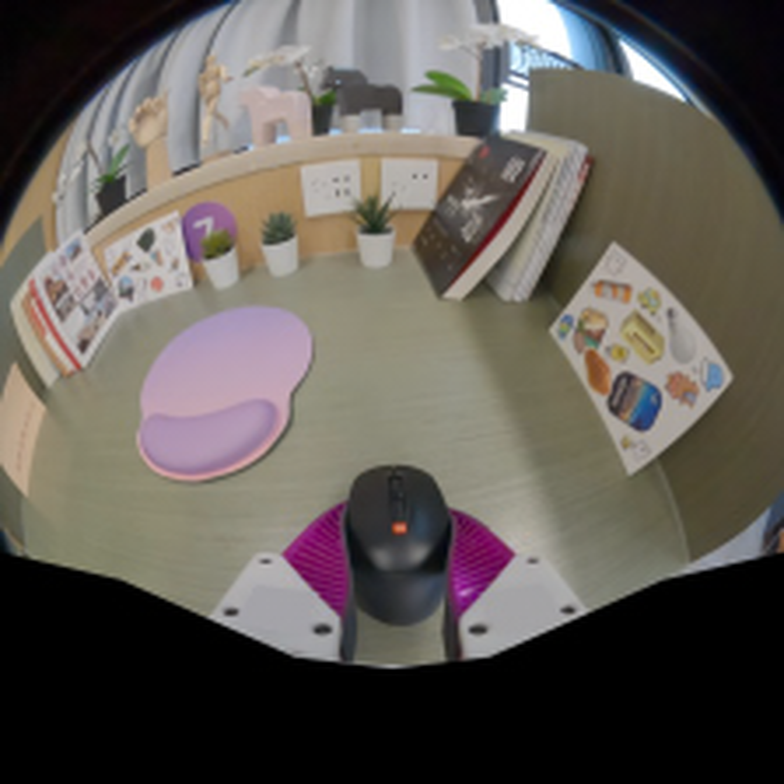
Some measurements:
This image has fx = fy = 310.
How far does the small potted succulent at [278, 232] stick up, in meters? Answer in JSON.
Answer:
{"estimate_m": 0.092}
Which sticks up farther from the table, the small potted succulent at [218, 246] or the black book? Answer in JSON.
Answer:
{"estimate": "black book"}
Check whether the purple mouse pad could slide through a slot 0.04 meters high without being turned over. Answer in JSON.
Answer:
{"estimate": true}
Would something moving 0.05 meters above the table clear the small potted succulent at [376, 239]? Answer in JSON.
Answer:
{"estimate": false}
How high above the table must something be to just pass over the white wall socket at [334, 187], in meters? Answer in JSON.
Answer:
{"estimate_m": 0.152}
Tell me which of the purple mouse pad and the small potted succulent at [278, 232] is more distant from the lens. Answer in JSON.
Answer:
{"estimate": "small potted succulent"}
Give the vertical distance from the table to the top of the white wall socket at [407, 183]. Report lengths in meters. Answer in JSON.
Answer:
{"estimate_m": 0.162}
